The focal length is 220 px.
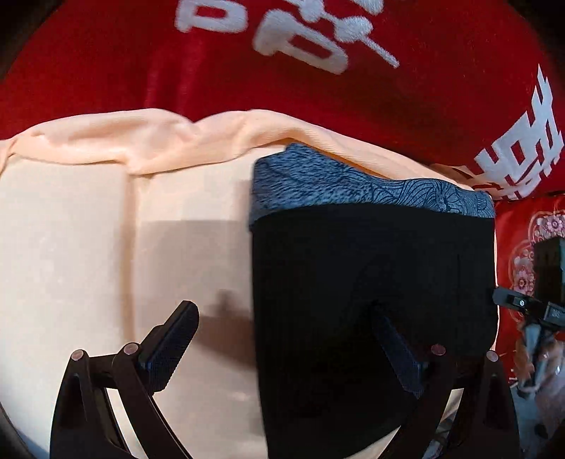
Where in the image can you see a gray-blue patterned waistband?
[353, 188]

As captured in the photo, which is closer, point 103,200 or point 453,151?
point 103,200

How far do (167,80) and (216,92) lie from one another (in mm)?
43

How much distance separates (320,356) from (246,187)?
0.132m

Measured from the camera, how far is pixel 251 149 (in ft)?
0.563

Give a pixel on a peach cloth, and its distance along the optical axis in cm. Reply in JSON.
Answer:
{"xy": [105, 247], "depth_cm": 13.4}

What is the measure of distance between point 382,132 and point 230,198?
0.512 ft

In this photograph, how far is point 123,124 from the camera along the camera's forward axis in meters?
0.122

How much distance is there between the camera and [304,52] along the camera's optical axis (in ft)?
0.341

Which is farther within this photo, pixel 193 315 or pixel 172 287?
pixel 172 287

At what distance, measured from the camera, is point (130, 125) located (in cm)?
12.5

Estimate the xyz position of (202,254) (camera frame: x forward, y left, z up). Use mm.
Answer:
(156, 61, -11)

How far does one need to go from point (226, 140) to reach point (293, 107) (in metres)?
0.060

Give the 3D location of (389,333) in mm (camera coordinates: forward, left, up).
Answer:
(85, -48, -42)

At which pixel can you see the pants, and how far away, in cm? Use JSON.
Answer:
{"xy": [370, 299], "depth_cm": 11.1}

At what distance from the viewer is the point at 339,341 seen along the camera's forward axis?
0.336 feet

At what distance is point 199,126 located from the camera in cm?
14.7

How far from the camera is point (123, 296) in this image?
5.49 inches

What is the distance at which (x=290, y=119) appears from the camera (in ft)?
0.520

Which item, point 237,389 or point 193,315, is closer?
point 193,315
